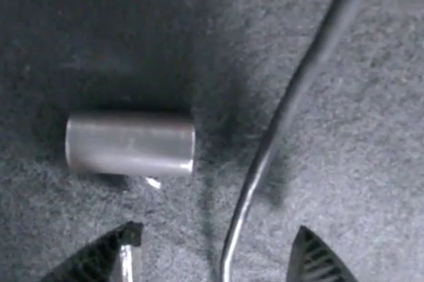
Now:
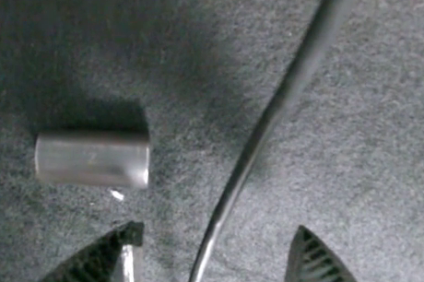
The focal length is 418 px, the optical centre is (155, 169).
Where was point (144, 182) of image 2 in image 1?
[187, 170]
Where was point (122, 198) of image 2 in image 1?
[158, 186]
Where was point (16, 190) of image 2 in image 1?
[41, 177]
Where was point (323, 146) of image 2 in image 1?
[390, 130]
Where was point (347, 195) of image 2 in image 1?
[413, 184]
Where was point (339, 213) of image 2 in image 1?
[402, 204]
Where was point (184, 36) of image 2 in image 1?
[237, 1]
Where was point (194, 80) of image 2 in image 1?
[245, 53]
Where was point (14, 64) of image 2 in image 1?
[38, 35]
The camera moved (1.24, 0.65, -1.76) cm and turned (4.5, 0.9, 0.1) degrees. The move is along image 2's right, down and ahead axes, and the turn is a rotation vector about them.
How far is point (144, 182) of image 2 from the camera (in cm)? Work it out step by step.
Same point in image 1: (187, 170)
Lens distortion: small
Without the rotation = (187, 170) rotated by (-4.5, -0.9, -0.1) degrees = (181, 203)
Parallax in x = 181 − 144 = 37 px
Pixels from centre = 181 − 155 = 26 px
Depth = (focal length × move right − pixels from centre × move ahead) / parallax = (418 × 1.24 − 26 × (-1.76)) / 37 = (518.32 − (-45.76)) / 37 = 564.08 / 37 = 15.2 cm
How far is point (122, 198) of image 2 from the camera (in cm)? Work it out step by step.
Same point in image 1: (158, 186)
Lens distortion: small
Without the rotation = (158, 186) rotated by (-4.5, -0.9, -0.1) degrees = (151, 219)
Parallax in x = 151 − 122 = 29 px
Pixels from centre = 151 − 155 = -4 px
Depth = (focal length × move right − pixels from centre × move ahead) / parallax = (418 × 1.24 − (-4) × (-1.76)) / 29 = (518.32 − 7.04) / 29 = 511.28 / 29 = 17.6 cm
